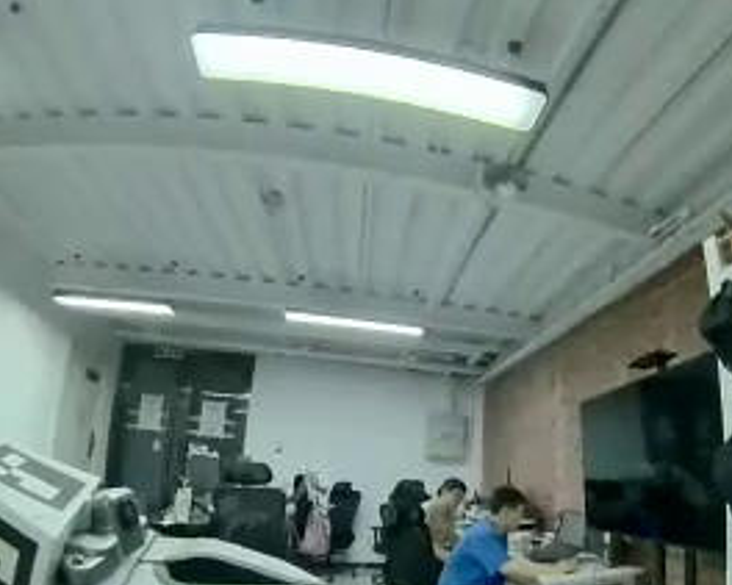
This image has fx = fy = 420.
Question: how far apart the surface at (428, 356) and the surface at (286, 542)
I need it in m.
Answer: Just about 2.99 metres.

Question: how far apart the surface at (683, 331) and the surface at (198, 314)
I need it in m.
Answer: Just about 4.56 metres.

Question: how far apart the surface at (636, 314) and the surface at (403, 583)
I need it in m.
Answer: Just about 2.21 metres.

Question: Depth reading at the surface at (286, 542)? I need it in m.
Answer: Approximately 2.60 metres.

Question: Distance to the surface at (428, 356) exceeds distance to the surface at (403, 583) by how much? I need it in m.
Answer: Roughly 3.10 metres.

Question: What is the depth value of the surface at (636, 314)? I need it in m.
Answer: Looks like 2.27 metres.

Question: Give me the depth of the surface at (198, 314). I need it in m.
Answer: Roughly 4.74 metres from the viewpoint.

